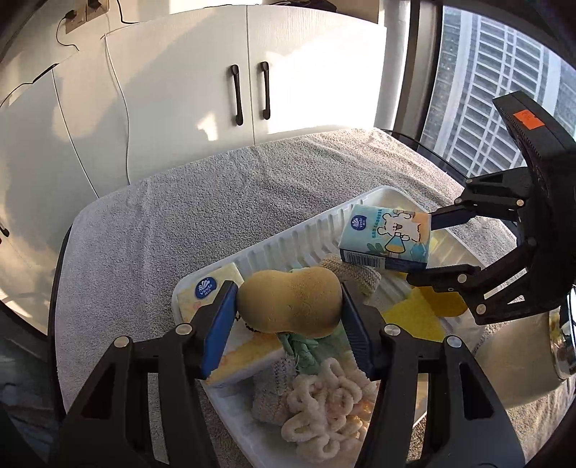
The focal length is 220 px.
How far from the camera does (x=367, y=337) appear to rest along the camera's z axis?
7.3 cm

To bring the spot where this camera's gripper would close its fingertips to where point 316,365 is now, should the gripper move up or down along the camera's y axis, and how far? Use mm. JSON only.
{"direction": "down", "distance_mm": 58}

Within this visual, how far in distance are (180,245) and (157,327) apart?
0.10 meters

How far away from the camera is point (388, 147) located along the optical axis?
402 mm

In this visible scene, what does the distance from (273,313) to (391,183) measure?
0.953ft

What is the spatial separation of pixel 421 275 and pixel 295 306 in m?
0.11

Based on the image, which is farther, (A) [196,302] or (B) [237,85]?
(B) [237,85]

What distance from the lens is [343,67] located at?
1.393 ft

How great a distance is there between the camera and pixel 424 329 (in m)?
0.14

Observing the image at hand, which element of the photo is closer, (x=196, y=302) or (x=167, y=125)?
(x=196, y=302)

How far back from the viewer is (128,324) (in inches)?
6.36

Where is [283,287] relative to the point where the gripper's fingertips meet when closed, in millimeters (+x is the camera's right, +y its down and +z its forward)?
(-1, -7, -25)

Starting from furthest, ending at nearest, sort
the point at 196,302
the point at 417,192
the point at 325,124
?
the point at 325,124, the point at 417,192, the point at 196,302

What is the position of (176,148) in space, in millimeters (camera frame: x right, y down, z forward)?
(-223, -167, 391)

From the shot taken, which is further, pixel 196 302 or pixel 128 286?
pixel 128 286

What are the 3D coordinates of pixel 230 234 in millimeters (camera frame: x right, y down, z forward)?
(-62, 5, 242)

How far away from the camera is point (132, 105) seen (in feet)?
0.93

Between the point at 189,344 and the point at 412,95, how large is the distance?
722 millimetres

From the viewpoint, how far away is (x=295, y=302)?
10.2cm

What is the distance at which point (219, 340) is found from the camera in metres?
0.08

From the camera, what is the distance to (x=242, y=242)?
0.24 meters

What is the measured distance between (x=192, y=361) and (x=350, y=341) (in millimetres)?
68

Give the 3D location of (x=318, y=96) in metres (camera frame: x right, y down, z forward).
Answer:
(0.078, -0.318, 0.458)

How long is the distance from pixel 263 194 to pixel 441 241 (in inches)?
9.08

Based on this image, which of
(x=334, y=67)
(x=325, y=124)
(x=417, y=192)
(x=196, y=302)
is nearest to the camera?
(x=196, y=302)

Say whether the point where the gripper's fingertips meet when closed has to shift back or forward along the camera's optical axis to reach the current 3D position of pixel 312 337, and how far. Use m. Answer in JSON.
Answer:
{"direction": "back", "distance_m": 0.024}

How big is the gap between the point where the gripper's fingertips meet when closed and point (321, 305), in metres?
0.04
